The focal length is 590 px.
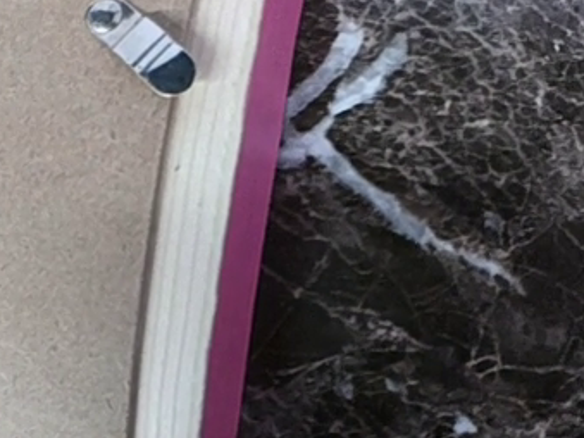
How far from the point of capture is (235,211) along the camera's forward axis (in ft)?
0.307

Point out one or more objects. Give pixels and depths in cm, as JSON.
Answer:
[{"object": "small metal turn clip", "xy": [142, 42], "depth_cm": 8.9}]

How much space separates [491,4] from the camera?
100mm

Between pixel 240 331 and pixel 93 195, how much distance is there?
0.035 meters

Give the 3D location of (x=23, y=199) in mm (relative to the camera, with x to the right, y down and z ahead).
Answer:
(-45, -4, 92)

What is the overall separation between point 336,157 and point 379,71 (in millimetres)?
18

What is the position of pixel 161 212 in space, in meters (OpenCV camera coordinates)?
(-0.021, -0.001, 0.094)

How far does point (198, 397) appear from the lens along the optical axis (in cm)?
9.1

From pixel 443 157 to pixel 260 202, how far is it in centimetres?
3.3

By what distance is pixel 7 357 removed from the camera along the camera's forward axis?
0.091 m

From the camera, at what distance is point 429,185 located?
10.2 centimetres

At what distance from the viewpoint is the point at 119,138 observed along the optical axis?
0.307 feet

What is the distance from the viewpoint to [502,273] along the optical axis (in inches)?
3.83

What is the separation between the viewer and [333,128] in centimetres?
10.7

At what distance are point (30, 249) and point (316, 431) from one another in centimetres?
6.1
